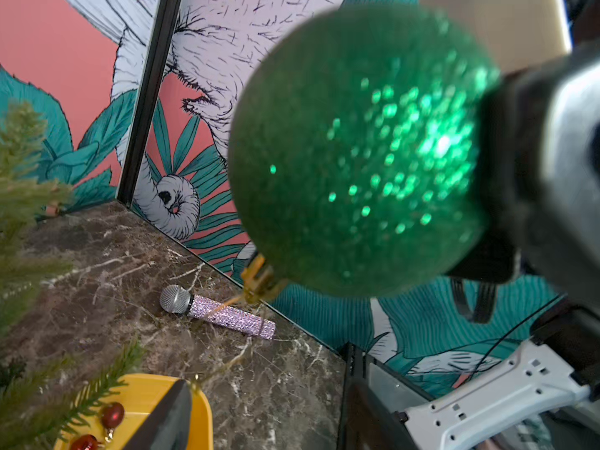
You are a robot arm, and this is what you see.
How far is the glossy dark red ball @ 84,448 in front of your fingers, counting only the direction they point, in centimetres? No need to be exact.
12 cm.
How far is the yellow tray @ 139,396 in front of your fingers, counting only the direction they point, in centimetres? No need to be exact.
18 cm.
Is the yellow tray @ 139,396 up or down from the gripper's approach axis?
Down.
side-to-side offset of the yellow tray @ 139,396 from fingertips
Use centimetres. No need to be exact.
17 cm to the left.
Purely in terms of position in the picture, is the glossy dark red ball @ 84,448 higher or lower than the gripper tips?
Lower.
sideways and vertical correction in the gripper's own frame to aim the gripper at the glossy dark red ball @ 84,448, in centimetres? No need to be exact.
21 cm to the left, 27 cm down.
